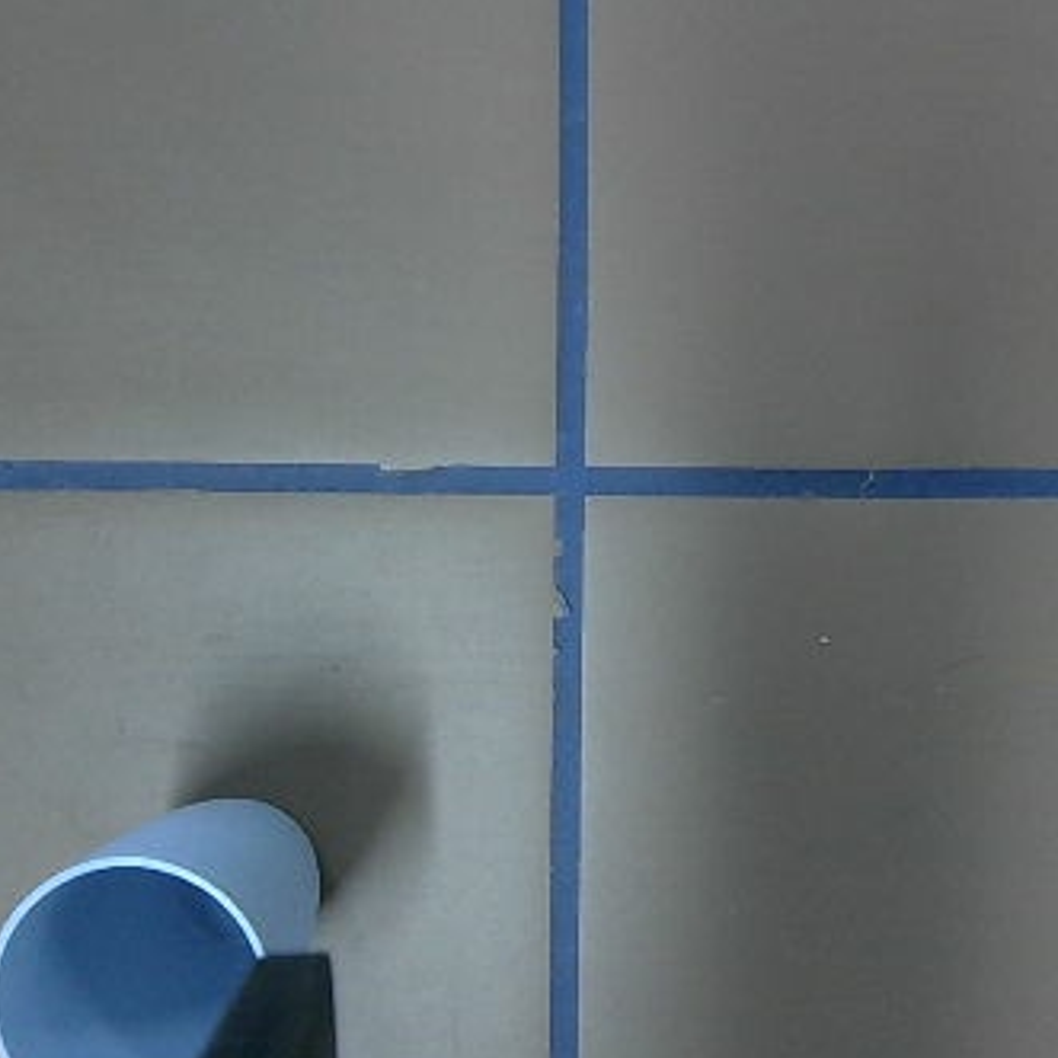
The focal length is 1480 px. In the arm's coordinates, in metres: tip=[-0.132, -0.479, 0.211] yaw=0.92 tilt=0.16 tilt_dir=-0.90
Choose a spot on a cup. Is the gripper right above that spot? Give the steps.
Cup: pixel (116, 973)
Going straight down, the gripper lands at: (739, 402)
Offset right in the image ≈ -0.176 m
Offset up in the image ≈ -0.152 m
Image right, in the arm's axes = (cos(yaw), sin(yaw)) = (cos(0.92), sin(0.92)) = (0.606, 0.796)
Image up, in the arm's axes = (-sin(yaw), cos(yaw)) = (-0.796, 0.606)
Move = offset right × image right + offset up × image up = -0.176 × (0.606, 0.796) + (-0.152) × (-0.796, 0.606) = (0.014, -0.232) m
Target = tip + move = (-0.132, -0.479) + (0.014, -0.232) = (-0.118, -0.711) m
Distance to move = √(0.014² + (-0.232)²) = 0.232 m
Lined up (within 0.02 m)? 0.232 ≥ 0.02, so no
